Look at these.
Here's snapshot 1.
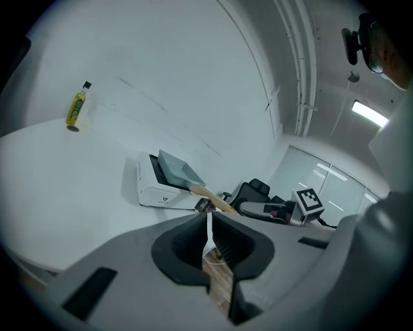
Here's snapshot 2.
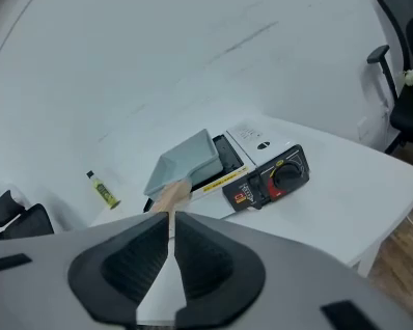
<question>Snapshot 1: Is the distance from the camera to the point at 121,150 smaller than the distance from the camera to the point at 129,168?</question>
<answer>no</answer>
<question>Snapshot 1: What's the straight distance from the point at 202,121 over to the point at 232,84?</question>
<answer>About 45.3 cm, straight-line.</answer>
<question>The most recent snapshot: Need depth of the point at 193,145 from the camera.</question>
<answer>Depth: 45.1 cm.</answer>
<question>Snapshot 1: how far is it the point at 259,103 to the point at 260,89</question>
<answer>roughly 17.3 cm</answer>
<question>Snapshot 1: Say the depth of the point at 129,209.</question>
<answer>It's roughly 19.2 cm from the lens.</answer>
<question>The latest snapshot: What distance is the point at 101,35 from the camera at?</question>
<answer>46.3 cm or so.</answer>
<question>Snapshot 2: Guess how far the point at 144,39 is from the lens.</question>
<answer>It's about 50.2 cm away.</answer>
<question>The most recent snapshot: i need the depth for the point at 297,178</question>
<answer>Estimated at 24.3 cm.</answer>
